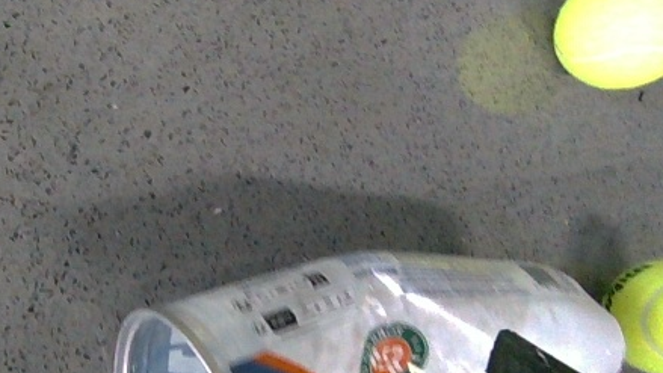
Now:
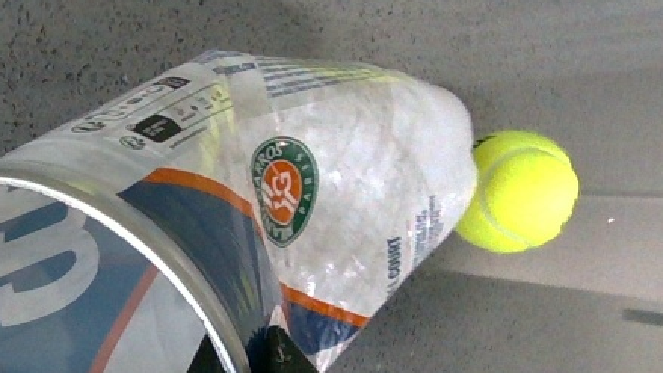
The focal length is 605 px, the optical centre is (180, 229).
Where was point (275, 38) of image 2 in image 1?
[425, 203]
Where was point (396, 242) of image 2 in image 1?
moved
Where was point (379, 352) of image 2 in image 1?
out of view
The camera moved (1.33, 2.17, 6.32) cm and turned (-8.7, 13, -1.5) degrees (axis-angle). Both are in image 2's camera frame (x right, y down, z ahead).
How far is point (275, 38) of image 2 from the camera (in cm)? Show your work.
In image 1: (425, 203)
Lens distortion: small
Corrected for the turn = (425, 203) rotated by (8.7, -13, 1.5) degrees = (281, 118)
Shift in y = 118 − 38 = 80 px
Pixels from centre = 118 − 229 = -111 px
Depth = (focal length × move down − pixels from centre × move ahead) ÷ shift = (605 × 2.17 − (-111) × 6.32) ÷ 80 = (1312.85 − (-701.52)) ÷ 80 = 2014.37 ÷ 80 = 25.2 cm
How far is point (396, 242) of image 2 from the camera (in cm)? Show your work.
In image 1: it moved, so can't triangulate
Estimated depth ≈ 17.4 cm
